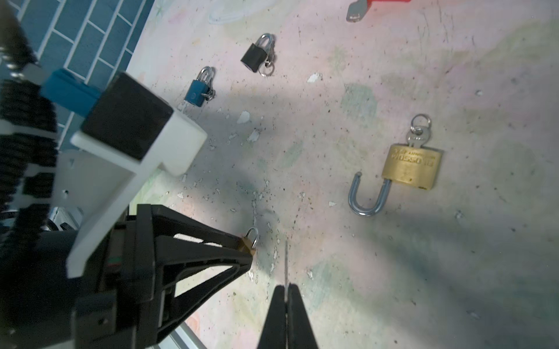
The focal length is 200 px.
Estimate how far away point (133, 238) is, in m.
0.114
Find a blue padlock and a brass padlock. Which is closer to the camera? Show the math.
Blue padlock: at (201, 92), depth ≈ 30.7 cm
Brass padlock: at (412, 163), depth ≈ 15.1 cm
Comparison: 15.1 < 30.7
Closer to the camera: brass padlock
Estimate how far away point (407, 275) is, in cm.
14.5
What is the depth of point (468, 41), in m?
0.160
